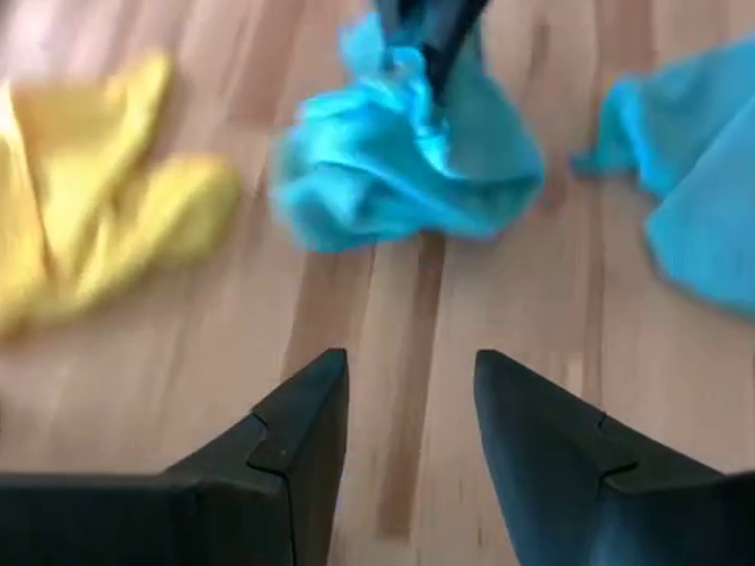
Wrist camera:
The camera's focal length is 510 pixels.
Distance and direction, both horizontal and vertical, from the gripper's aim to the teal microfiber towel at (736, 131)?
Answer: right by 8.6 inches / up by 1.6 inches
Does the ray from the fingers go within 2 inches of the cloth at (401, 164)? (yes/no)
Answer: yes
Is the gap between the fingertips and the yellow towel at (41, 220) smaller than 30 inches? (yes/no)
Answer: yes
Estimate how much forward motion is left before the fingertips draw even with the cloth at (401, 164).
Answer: 7.0 inches
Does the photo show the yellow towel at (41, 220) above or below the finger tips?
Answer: above
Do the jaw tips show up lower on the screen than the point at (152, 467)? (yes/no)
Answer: no
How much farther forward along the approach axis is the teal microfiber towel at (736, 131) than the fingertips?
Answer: 9.3 inches
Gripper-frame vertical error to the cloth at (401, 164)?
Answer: up by 1.0 inches
